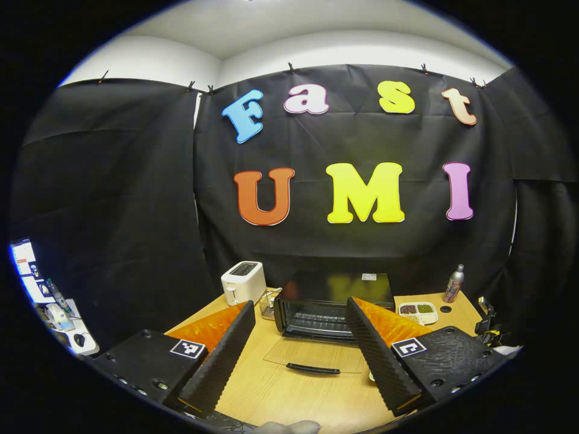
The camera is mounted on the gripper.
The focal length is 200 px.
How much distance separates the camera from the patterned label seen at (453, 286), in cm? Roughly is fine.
47 centimeters

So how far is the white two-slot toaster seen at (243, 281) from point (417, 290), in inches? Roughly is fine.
30 inches

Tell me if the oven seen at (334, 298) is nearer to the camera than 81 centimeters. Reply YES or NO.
YES

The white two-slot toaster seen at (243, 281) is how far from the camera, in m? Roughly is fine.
0.64 meters

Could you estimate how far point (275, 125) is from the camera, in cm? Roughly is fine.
83 centimeters

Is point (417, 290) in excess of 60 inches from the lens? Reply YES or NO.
NO

